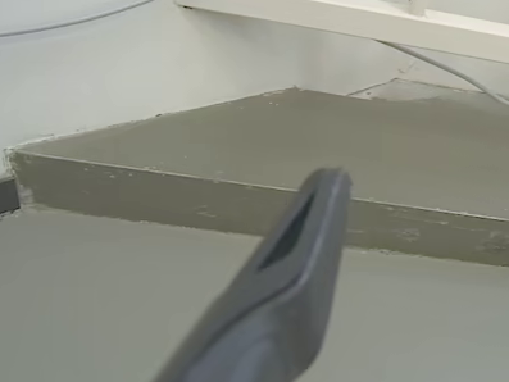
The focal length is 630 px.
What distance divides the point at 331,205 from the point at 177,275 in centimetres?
65.0

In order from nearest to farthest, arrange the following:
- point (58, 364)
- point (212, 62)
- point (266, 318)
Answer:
point (266, 318) < point (58, 364) < point (212, 62)

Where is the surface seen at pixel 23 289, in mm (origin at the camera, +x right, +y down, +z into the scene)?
(-222, 98, 727)

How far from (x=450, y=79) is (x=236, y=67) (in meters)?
0.339

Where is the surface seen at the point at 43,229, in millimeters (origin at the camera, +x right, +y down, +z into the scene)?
(-225, 40, 798)

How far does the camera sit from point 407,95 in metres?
0.944

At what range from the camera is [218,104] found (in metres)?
0.891

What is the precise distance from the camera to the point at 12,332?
0.685 m

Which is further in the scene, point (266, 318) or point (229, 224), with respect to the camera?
point (229, 224)

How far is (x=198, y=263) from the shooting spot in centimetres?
75.5

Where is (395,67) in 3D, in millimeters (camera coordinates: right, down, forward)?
(218, -198, 992)

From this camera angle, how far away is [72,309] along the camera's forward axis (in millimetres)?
707

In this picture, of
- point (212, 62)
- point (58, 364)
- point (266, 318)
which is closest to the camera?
point (266, 318)

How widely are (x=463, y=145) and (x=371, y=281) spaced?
245mm

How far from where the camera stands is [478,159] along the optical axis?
0.808m

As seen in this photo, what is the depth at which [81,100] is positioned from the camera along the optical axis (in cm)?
78.7

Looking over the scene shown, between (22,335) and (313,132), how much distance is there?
1.276ft

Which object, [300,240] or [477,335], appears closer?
[300,240]

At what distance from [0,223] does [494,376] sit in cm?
56.4

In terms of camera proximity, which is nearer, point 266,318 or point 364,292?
point 266,318

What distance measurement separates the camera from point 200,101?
34.52 inches

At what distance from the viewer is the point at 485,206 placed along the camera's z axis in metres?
0.731

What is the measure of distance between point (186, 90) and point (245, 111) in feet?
0.259
